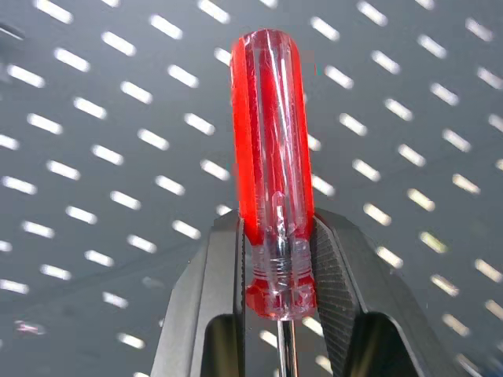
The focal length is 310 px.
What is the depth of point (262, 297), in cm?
9.1
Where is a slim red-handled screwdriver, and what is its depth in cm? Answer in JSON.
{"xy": [277, 206], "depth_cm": 9.1}
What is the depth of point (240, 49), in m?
0.093
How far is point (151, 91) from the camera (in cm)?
15.4
